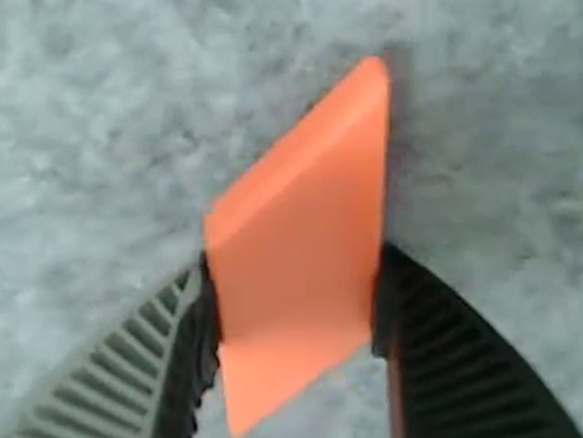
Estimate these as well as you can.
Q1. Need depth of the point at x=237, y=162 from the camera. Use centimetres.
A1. 11 centimeters

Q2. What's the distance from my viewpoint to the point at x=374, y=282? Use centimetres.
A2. 11 centimeters

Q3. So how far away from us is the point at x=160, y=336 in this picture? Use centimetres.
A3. 10 centimeters

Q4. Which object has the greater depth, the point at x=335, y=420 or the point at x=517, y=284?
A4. The point at x=335, y=420

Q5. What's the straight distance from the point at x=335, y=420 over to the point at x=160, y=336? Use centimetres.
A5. 5 centimeters

